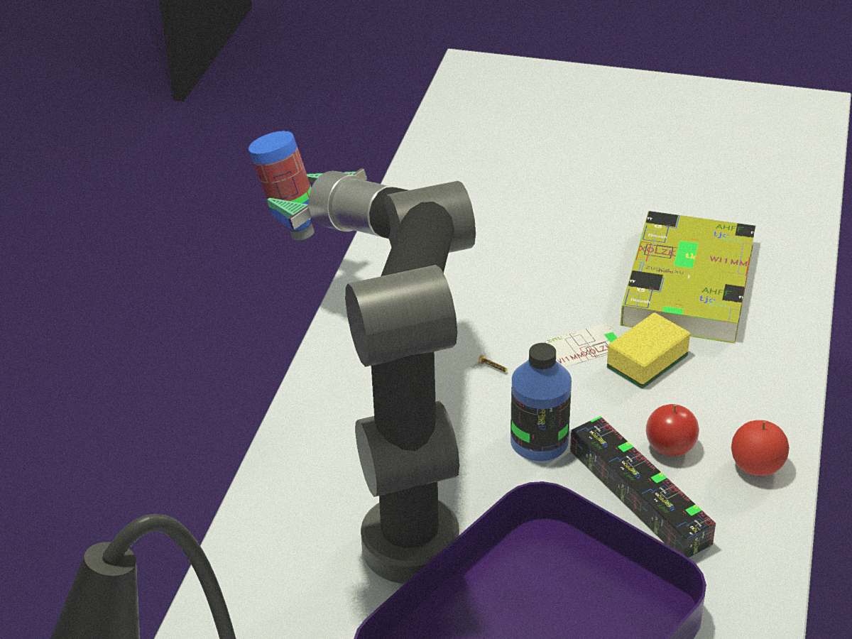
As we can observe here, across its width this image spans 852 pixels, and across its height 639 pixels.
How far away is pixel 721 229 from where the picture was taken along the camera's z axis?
1.996m

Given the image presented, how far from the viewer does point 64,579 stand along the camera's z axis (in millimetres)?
2838

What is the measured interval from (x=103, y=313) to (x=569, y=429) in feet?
6.410

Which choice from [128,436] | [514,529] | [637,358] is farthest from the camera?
[128,436]

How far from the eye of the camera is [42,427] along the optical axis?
3162 millimetres

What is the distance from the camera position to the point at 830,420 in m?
3.128

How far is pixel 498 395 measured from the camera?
1803 mm

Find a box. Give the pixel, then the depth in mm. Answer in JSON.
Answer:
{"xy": [642, 487], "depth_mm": 1632}

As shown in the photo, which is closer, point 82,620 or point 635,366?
point 82,620

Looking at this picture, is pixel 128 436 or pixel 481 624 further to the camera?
pixel 128 436

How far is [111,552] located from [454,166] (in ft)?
3.705

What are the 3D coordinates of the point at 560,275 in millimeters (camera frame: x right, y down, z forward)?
(176, -57, 1980)

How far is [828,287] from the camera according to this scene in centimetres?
194.8

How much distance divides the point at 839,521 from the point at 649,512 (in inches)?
55.82

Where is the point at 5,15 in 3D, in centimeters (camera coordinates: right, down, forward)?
(-127.1, -91.7, 457.0)

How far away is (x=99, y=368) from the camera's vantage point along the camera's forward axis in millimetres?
3304

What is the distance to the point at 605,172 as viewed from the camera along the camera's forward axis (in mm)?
2165

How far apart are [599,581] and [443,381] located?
0.357 m
